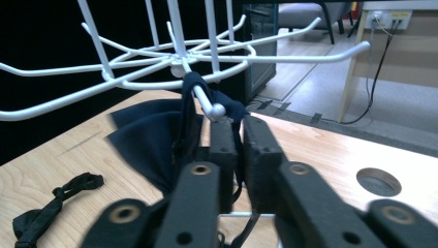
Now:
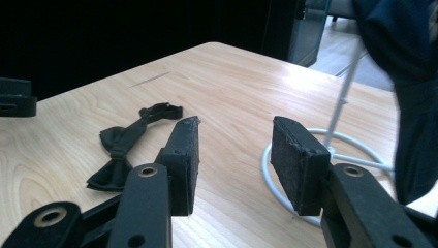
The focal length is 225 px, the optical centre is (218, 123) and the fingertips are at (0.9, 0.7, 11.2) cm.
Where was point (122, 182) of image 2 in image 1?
out of view
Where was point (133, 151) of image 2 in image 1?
[48, 233]
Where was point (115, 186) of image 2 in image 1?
out of view
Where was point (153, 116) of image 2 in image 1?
[70, 191]
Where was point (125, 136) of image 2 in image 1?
[35, 222]
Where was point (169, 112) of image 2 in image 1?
[89, 182]
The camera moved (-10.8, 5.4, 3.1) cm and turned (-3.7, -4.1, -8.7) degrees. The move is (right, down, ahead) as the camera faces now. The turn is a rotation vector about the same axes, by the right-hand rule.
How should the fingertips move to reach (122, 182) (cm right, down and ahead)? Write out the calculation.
Same point in image 1: out of view, so can't triangulate
Estimated depth ~ 22.3 cm
Right of the camera = (x - centre x) * depth / focal length = (122 - 218) * 22.3 / 225 = -9.5 cm
Down from the camera = (y - centre y) * depth / focal length = (182 - 123) * 22.3 / 225 = 5.8 cm
Offset = (right, down, depth) - fingertips = (-9.5, 5.8, 22.3) - (0.9, 0.7, 11.2) = (-10.4, 5.1, 11.1) cm
Would the fingertips close on that exact spot? no
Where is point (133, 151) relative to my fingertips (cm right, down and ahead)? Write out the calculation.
Same point in image 1: (48, 233)
Lens distortion: small
With the camera's turn undone = (48, 233) rotated by (3.7, 4.1, 8.7) degrees = (63, 187)
Disparity in x = 63 - 133 = -70 px
Pixels from centre = 63 - 218 = -155 px
Depth = (focal length * move right - pixels from centre * move ahead) / disparity = (225 * (-10.8) - (-155) * 3.1) / (-70) = (-2430 - (-480.5)) / (-70) = -1949.5 / (-70) = 27.9 cm
Right of the camera = (x - centre x) * depth / focal length = (133 - 218) * 27.9 / 225 = -10.5 cm
Down from the camera = (y - centre y) * depth / focal length = (151 - 123) * 27.9 / 225 = 3.5 cm
Offset = (right, down, depth) - fingertips = (-10.5, 3.5, 27.9) - (0.9, 0.7, 11.2) = (-11.4, 2.8, 16.7) cm
Would the fingertips close on that exact spot? no
